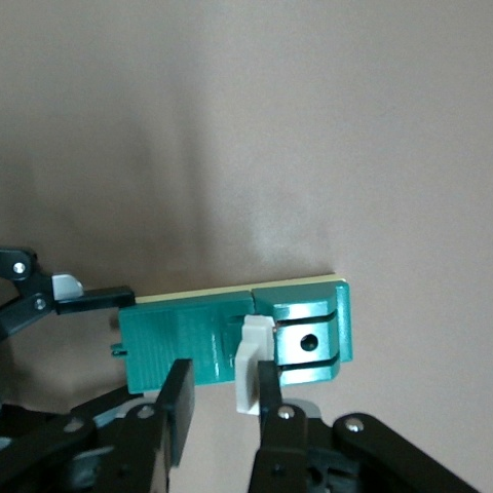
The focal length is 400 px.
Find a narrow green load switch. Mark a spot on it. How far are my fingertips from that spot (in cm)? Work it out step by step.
Where the fingertips would meet: pixel (220, 392), depth ~ 16.4 cm
Narrow green load switch: pixel (193, 324), depth ~ 20.0 cm
Forward = object depth - fingertip depth = 20.0 - 16.4 = 3.6 cm
Right of the fingertips ~ -1.6 cm
Down from the fingertips ~ -2.1 cm
Straight-line distance = sqrt(forward**2 + right**2 + down**2) = sqrt(3.6**2 + (-1.6)**2 + (-2.1)**2) = 4.5 cm
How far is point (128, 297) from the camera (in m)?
0.205
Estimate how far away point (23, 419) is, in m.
0.195
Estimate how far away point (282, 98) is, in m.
0.223
